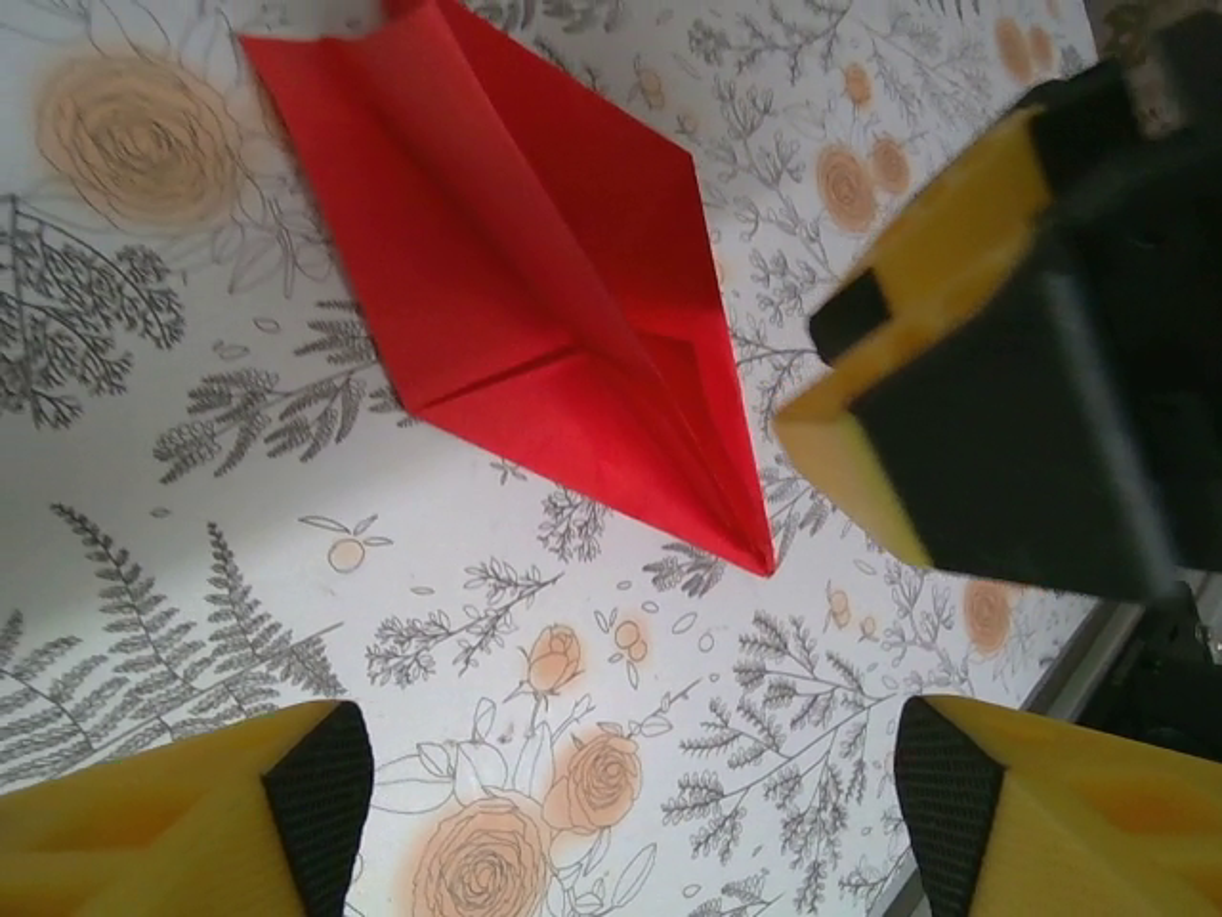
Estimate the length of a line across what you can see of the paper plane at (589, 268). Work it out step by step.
Physical size ≈ 9.8 cm
Edge pixels: (380, 360), (704, 218)
Apparent size = √((704 − 380)² + (360 − 218)²) = 354 px
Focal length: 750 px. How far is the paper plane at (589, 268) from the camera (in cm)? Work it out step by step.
Distance = focal length × physical size ÷ apparent size = 750 × 9.8 ÷ 354 = 20.8 cm
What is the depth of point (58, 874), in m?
0.057
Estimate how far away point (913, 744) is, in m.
0.088
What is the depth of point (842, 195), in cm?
31.8
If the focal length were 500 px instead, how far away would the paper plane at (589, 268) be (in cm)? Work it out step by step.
Distance = focal length × physical size ÷ apparent size = 500 × 9.8 ÷ 354 = 13.8 cm
